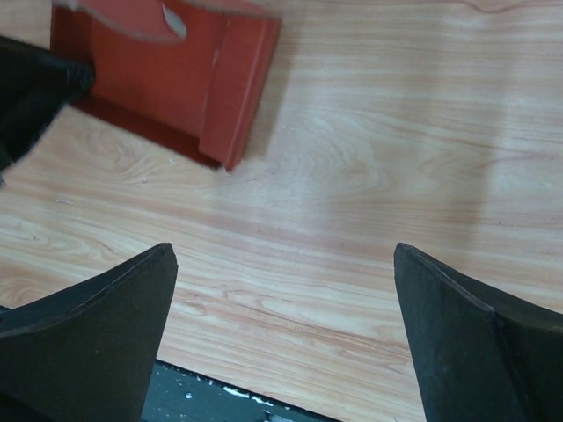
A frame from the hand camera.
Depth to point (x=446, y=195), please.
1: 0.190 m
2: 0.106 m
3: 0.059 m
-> 1: 0.190 m
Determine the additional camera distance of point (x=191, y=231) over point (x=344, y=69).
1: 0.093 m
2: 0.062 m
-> 2: 0.062 m
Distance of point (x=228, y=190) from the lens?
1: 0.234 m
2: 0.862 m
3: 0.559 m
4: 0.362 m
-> 1: 0.234 m
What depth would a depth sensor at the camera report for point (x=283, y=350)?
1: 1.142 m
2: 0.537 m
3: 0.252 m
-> 3: 0.252 m
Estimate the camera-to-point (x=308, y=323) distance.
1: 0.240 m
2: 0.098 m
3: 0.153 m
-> 1: 0.240 m
